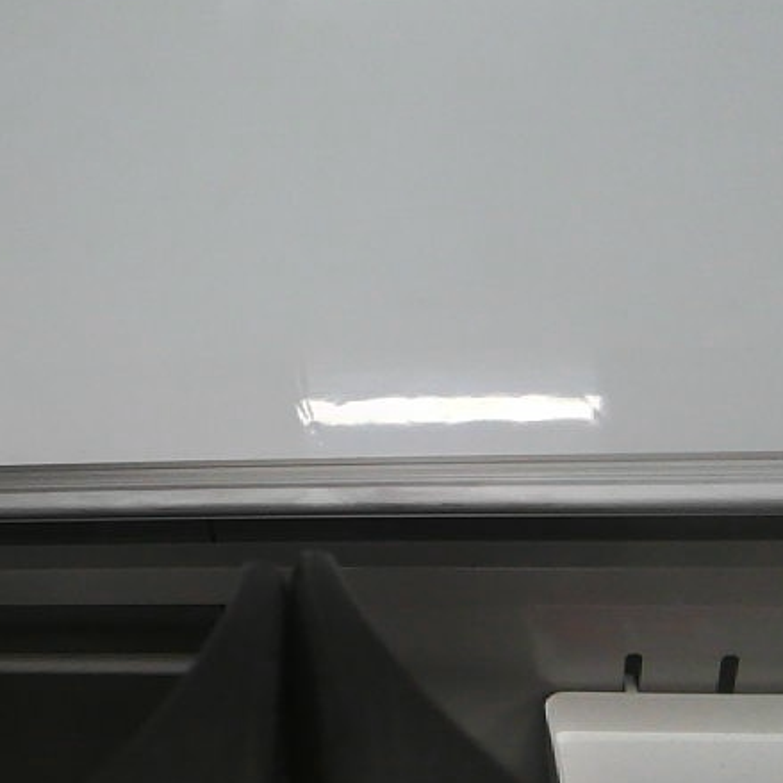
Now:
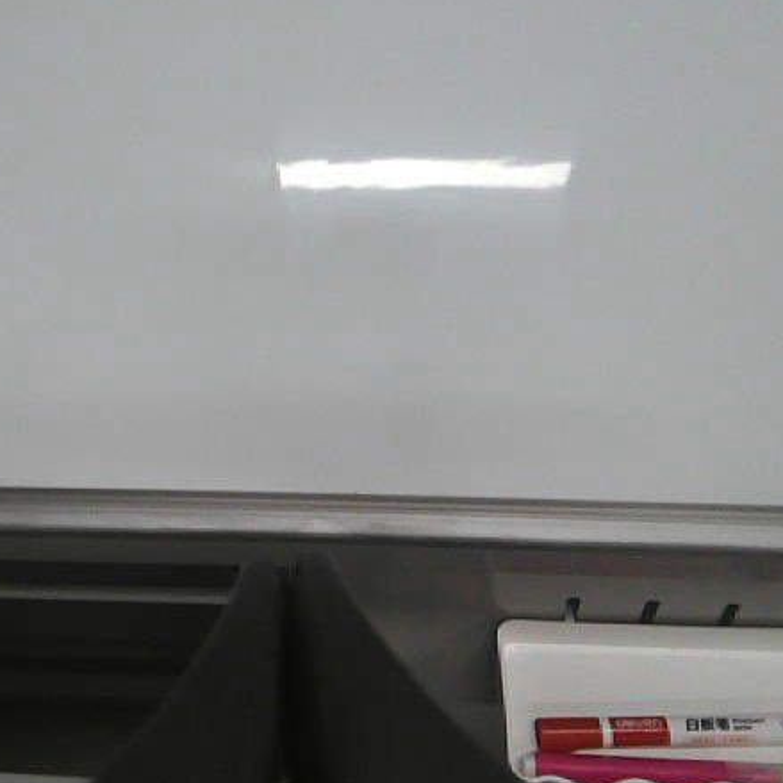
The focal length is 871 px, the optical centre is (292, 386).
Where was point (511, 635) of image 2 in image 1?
[562, 716]
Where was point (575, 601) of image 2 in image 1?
[635, 662]
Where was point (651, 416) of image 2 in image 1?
[693, 346]
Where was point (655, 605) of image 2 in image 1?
[733, 664]
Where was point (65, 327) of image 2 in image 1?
[47, 281]
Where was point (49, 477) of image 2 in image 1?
[14, 452]
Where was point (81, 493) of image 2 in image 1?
[48, 470]
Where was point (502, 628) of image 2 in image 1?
[550, 704]
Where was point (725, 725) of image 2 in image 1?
out of view
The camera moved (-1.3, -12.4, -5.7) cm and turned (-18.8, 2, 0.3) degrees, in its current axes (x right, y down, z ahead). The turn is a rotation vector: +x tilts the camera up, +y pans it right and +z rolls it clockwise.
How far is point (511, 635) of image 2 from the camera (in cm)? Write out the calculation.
In image 1: (562, 716)
Lens distortion: small
Without the rotation = (562, 716) rotated by (18.8, -2, -0.3) degrees = (514, 413)
Shift in y = 413 - 635 = -222 px
Pixels from centre = 413 - 386 = 27 px
Depth = (focal length * move down - pixels from centre * move ahead) / shift = (871 * (-12.4) - 27 * (-5.7)) / (-222) = (-10800.4 - (-153.9)) / (-222) = -10646.5 / (-222) = 48.0 cm
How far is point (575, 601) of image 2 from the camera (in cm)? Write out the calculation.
In image 1: (635, 662)
Lens distortion: small
Without the rotation = (635, 662) rotated by (18.8, -2, -0.3) degrees = (586, 364)
Shift in y = 364 - 601 = -237 px
Pixels from centre = 364 - 386 = -22 px
Depth = (focal length * move down - pixels from centre * move ahead) / shift = (871 * (-12.4) - (-22) * (-5.7)) / (-237) = (-10800.4 - 125.4) / (-237) = -10925.8 / (-237) = 46.1 cm
